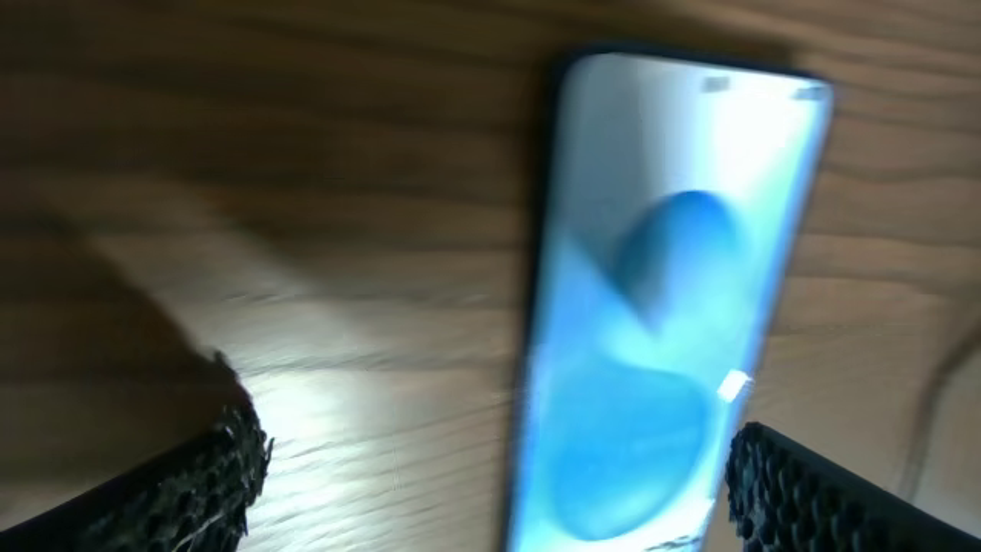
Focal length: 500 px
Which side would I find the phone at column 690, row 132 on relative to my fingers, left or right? right
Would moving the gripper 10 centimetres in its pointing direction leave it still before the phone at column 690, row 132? Nope
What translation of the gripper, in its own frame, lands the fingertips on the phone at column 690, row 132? 4.3 centimetres right, then 5.3 centimetres up, then 3.9 centimetres forward
